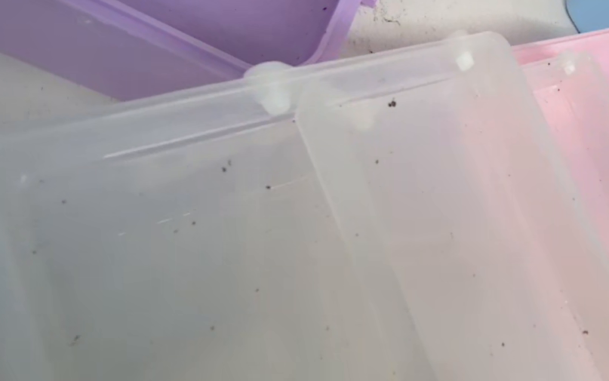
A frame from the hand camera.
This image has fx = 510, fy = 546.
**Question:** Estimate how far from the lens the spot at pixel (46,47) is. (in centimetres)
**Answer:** About 23 centimetres

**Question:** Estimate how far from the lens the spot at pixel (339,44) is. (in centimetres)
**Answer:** About 21 centimetres

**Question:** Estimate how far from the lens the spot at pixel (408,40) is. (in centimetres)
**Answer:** About 31 centimetres

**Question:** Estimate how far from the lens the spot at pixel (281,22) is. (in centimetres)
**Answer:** About 29 centimetres

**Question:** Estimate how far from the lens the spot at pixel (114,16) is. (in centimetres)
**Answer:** About 20 centimetres

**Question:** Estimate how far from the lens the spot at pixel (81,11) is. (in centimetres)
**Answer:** About 20 centimetres

